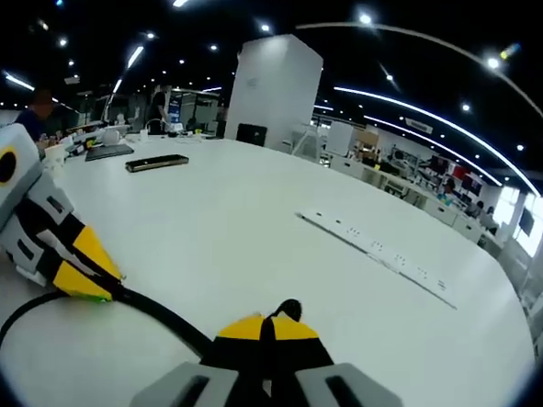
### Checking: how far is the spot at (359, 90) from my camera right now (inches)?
147.5

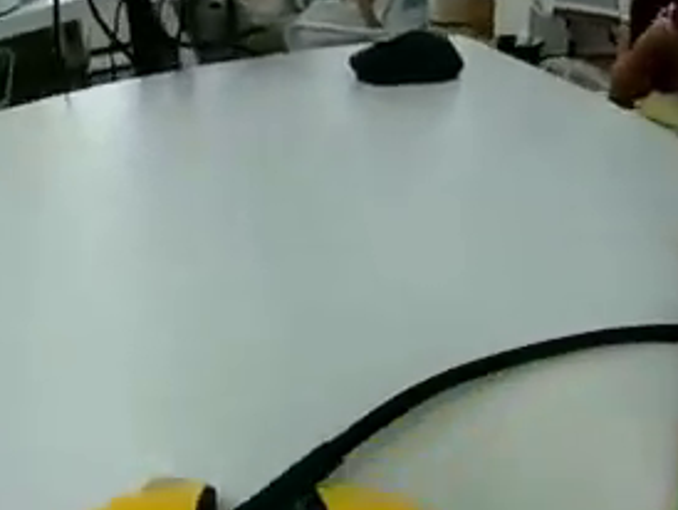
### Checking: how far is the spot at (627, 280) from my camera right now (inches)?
7.6

